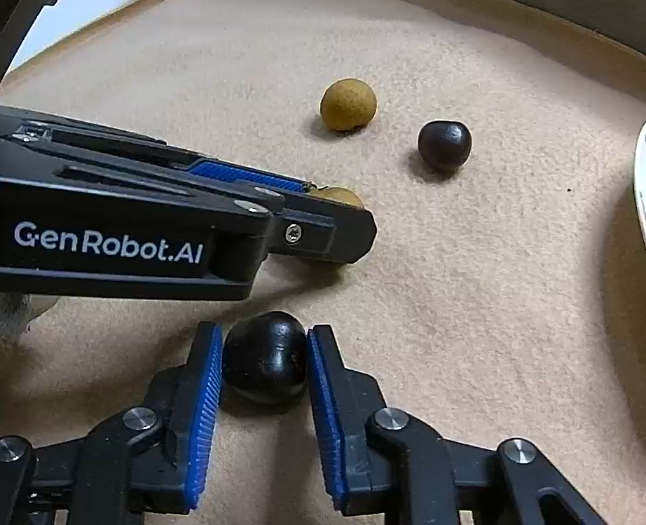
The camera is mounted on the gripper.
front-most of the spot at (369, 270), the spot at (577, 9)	the spot at (369, 270)
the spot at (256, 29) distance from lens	266 millimeters
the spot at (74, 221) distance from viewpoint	56 millimeters
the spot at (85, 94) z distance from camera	243 millimeters
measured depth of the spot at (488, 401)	123 millimeters
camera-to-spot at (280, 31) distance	263 millimeters
